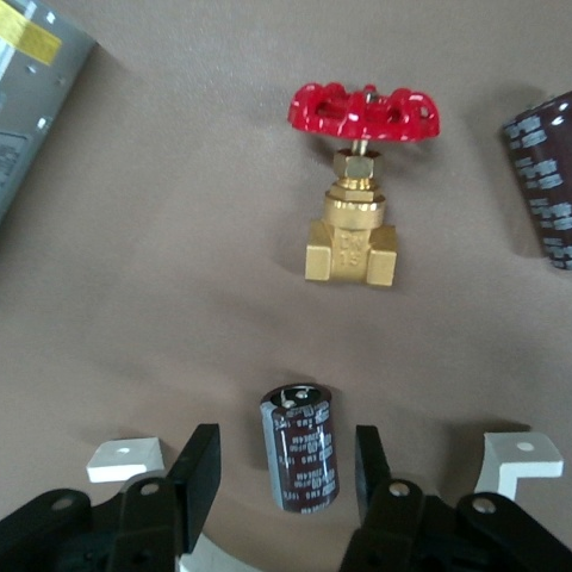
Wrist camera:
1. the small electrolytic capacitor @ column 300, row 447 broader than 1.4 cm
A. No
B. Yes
B
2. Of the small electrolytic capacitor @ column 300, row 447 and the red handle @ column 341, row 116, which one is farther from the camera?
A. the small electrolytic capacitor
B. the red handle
A
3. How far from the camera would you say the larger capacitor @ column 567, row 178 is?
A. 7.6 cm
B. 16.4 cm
B
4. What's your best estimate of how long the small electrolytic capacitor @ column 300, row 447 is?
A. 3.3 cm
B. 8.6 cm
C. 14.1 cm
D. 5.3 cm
D
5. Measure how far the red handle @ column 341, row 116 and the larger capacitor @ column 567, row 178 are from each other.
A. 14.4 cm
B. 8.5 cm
B
